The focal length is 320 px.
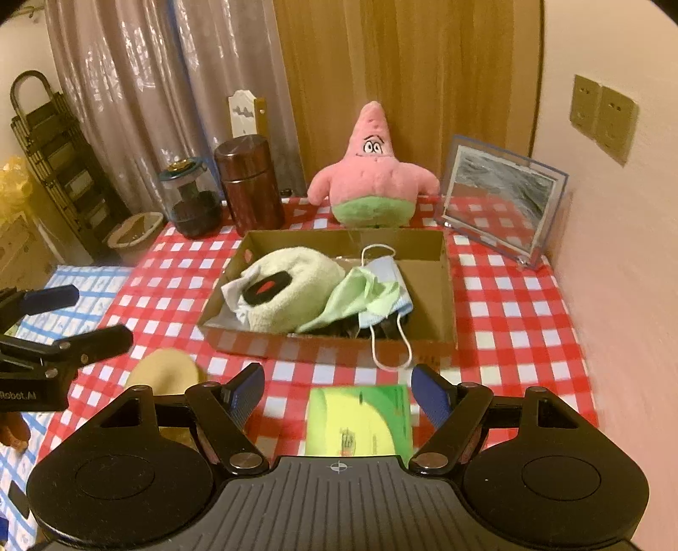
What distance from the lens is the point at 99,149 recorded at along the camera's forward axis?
1.54 m

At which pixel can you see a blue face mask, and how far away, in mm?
(390, 271), 450 mm

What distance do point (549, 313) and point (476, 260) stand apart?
0.16m

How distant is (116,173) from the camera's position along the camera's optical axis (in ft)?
5.53

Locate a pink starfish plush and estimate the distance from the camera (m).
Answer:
(373, 187), 0.511 m

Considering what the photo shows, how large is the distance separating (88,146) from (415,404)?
2469mm

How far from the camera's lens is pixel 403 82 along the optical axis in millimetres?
494

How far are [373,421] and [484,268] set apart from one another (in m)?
0.35

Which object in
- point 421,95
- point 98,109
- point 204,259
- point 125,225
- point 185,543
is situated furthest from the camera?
point 125,225

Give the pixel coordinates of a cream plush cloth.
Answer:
[297,276]

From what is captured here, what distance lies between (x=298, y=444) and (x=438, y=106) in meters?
0.62

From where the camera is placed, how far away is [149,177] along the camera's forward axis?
1.66 m

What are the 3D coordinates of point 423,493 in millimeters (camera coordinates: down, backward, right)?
(39, -51, 16)

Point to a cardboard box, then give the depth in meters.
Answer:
(331, 352), 0.381 meters

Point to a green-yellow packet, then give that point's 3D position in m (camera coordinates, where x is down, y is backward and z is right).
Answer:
[360, 420], at (0.115, -0.270, 0.020)

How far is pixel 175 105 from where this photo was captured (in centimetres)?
126.4

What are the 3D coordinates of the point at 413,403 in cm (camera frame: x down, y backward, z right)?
(13.2, -35.5, 8.9)

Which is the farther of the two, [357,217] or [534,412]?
[357,217]

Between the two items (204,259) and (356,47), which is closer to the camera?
(356,47)

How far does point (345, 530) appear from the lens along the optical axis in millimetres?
42

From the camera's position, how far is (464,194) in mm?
521

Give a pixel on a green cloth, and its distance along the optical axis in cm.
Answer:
[360, 293], 39.7 cm

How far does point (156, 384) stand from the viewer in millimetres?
261
